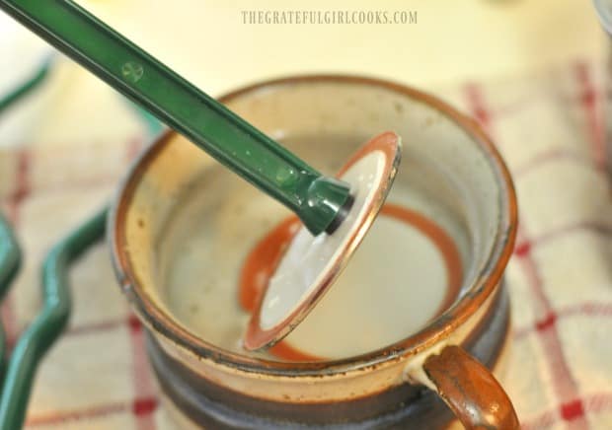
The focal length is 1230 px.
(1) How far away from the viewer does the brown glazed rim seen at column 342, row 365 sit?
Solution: ~30.7 cm
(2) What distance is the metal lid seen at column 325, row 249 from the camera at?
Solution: ~32.9 cm
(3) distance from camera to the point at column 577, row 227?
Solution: ~41.7 cm
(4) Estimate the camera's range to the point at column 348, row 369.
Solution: ~30.7 cm
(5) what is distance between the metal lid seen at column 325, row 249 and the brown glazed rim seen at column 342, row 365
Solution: ~3.6 cm
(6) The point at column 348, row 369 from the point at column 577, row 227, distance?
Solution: ~14.1 cm
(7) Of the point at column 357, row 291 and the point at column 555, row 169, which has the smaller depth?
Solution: the point at column 357, row 291
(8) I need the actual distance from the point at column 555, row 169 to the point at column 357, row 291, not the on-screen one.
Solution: ~11.0 cm
